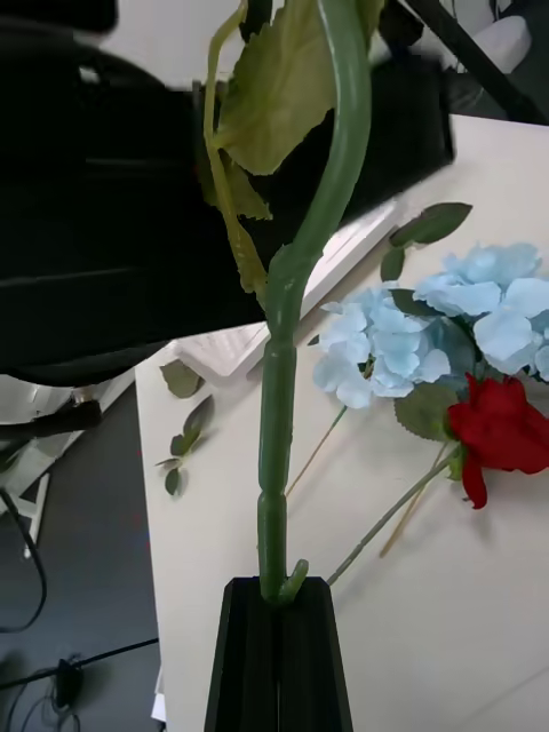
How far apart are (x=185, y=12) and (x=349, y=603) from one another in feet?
6.608

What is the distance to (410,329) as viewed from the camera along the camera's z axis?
0.394 metres

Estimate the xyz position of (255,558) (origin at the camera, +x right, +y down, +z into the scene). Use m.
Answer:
(-0.014, 0.206, 0.484)

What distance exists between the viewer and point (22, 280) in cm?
9.9

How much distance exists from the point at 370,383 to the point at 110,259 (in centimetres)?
33.0

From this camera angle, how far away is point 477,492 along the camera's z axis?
33.6cm

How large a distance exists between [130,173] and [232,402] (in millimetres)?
575

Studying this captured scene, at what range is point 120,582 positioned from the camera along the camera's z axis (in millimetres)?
1978

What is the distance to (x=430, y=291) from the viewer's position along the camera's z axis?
38.7cm

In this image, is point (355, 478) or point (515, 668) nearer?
point (515, 668)

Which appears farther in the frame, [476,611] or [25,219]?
[476,611]

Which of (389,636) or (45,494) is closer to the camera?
(389,636)

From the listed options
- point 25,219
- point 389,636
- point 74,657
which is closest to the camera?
point 25,219

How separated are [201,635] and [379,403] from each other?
1.028ft

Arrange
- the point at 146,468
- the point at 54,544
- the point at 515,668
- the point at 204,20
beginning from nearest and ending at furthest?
1. the point at 515,668
2. the point at 146,468
3. the point at 204,20
4. the point at 54,544

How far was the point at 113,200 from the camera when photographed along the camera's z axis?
101 mm

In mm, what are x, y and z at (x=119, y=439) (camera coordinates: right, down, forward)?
(-887, 429, 2668)

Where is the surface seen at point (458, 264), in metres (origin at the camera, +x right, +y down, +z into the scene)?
(0.159, -0.086, 0.376)

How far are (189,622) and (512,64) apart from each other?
2.371 meters

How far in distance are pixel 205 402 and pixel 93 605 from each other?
1.802 meters

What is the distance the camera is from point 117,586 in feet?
6.506

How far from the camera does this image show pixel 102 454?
2724mm

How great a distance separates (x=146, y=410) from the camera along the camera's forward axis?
0.841 metres
